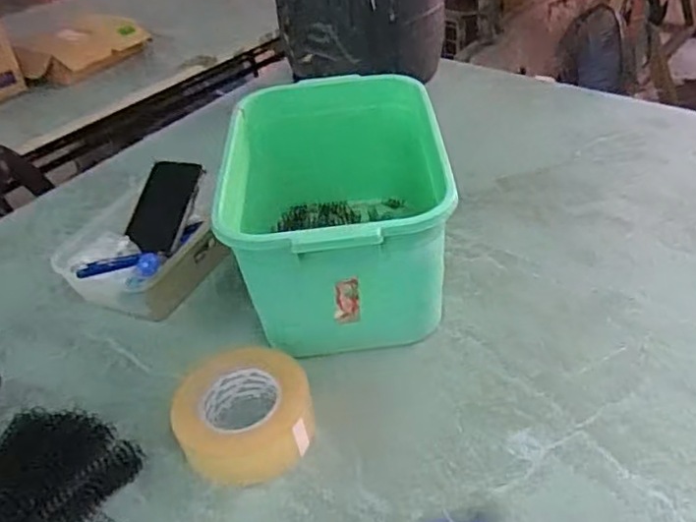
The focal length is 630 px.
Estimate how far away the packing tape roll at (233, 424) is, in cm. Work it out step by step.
Edges: (169, 416), (314, 416)
True size: about 14.5 cm
Apparent size = 314 - 169 = 145 px
Distance = focal length * true size / apparent size = 630 * 14.5 / 145 = 63.0 cm
